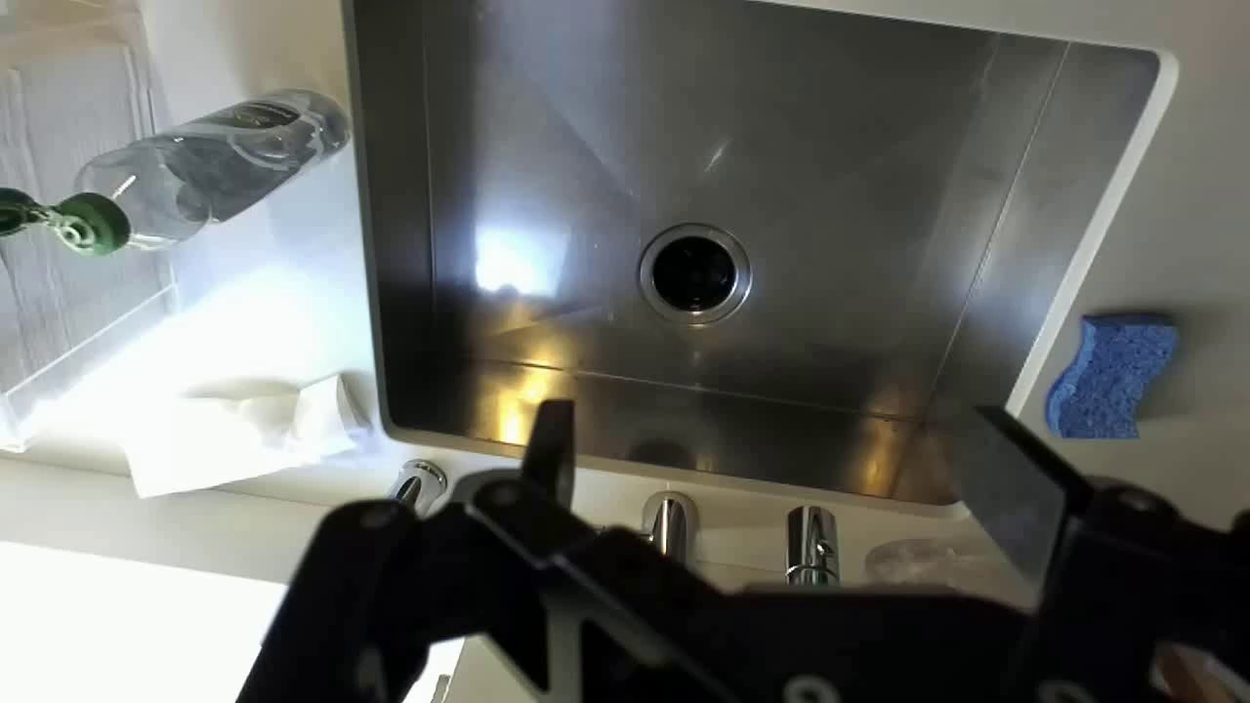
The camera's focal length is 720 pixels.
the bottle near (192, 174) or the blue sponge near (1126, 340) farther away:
blue sponge
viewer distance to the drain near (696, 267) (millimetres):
761
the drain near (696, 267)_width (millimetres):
117
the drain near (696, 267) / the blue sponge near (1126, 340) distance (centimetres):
38.5
